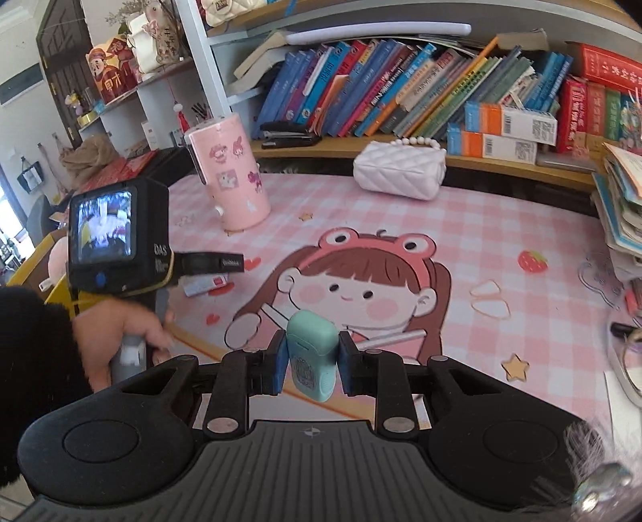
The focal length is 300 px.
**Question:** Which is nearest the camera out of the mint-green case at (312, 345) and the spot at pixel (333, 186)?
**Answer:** The mint-green case at (312, 345) is nearer.

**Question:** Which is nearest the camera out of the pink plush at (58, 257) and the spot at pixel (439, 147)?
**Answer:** The pink plush at (58, 257) is nearer.

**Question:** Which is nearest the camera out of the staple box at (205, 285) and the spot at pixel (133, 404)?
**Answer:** The spot at pixel (133, 404) is nearer.

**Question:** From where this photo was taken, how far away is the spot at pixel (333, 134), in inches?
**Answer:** 21.3in or so.

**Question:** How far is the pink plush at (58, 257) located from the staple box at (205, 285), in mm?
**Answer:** Around 210mm.

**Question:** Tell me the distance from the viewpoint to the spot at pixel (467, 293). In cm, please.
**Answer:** Looks like 25.4cm.

